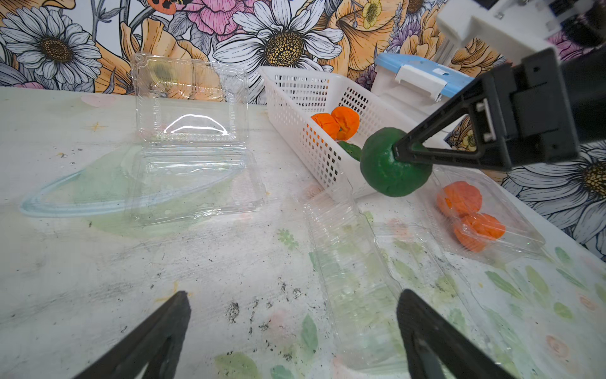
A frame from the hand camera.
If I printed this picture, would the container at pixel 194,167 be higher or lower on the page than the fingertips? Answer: The container at pixel 194,167 is higher in the picture.
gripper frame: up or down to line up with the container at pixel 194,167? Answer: Move the gripper down.
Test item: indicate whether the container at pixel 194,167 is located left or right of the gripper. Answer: Left for the container at pixel 194,167.
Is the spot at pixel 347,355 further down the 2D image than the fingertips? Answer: Yes.
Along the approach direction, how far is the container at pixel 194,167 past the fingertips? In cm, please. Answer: Around 24.2 centimeters to go.
